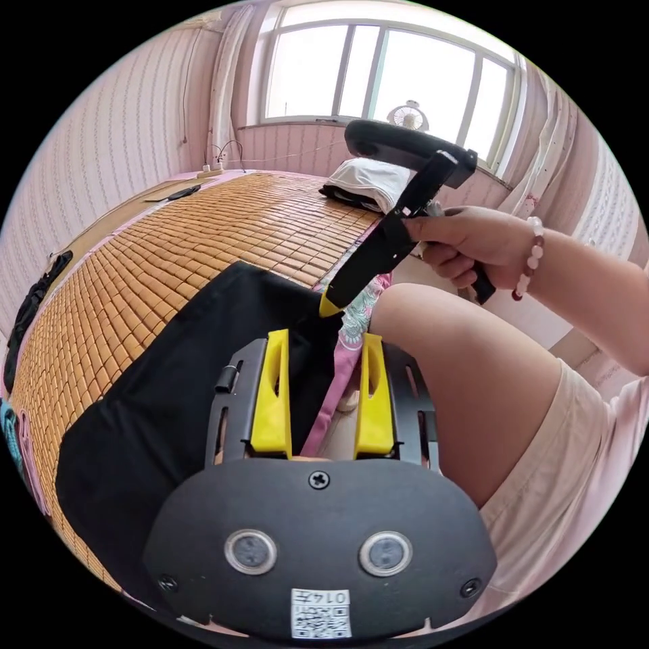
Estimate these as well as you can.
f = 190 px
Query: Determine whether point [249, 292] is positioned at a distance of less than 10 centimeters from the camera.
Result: No.
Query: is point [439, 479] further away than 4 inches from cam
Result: No.
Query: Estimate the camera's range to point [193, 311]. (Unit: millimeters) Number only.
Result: 244
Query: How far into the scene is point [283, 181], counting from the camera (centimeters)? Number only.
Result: 79.8
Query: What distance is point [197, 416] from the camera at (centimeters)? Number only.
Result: 17.2
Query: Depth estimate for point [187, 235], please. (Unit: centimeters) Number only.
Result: 41.3
